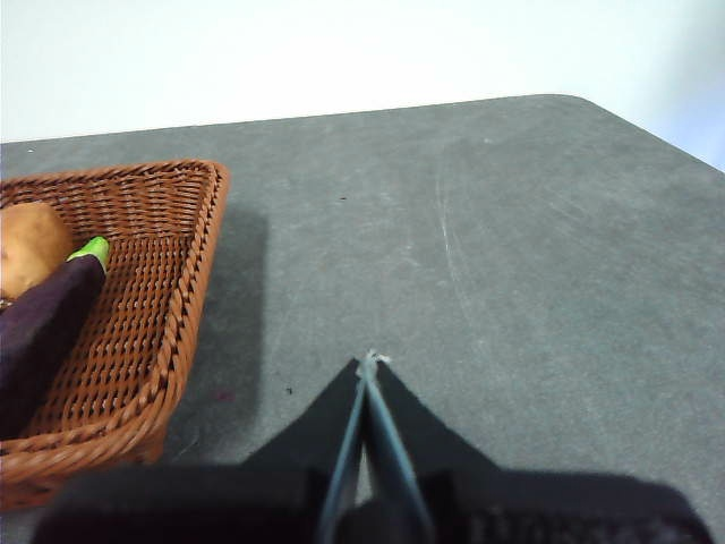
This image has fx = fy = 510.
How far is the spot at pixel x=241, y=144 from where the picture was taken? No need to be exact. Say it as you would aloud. sixty-four centimetres
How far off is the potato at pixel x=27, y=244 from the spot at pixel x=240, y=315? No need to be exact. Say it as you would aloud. thirteen centimetres
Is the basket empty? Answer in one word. No
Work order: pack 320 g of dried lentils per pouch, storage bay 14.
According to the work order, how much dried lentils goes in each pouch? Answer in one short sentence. Each pouch gets 320 g of dried lentils.
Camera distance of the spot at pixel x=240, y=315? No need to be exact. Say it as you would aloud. thirty-five centimetres
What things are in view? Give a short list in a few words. Basket, eggplant, round brownish item, table, gripper
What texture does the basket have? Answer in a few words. Woven wicker texture
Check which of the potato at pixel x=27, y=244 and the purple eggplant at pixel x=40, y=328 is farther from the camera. the potato
